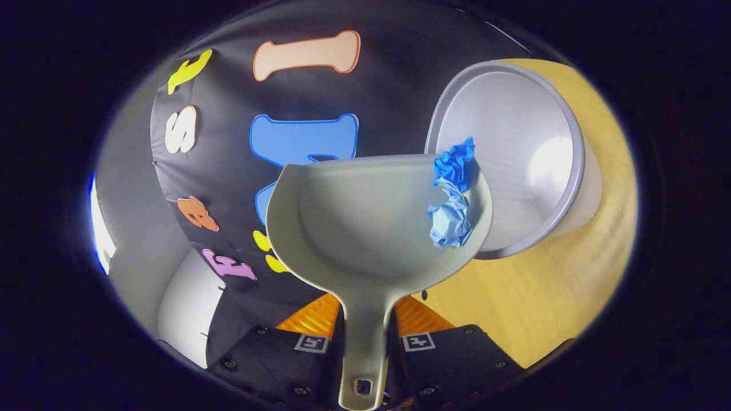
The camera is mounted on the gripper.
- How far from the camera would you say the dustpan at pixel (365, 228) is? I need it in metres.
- About 0.178 m.
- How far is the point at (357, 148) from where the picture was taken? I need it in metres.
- About 0.492 m.
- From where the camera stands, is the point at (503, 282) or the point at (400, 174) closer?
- The point at (400, 174).
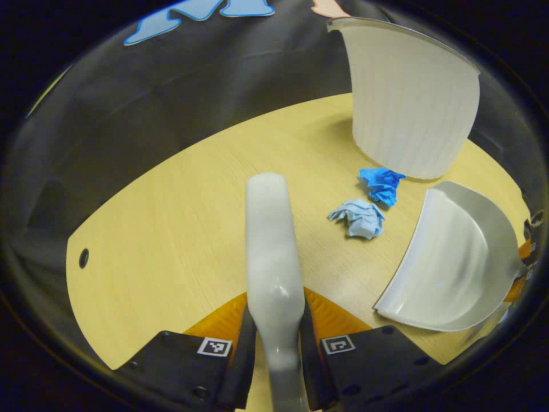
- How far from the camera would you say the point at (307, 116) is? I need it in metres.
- About 0.345 m.
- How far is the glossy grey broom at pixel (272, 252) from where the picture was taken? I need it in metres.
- About 0.115 m.
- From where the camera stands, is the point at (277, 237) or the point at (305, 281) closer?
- The point at (277, 237).
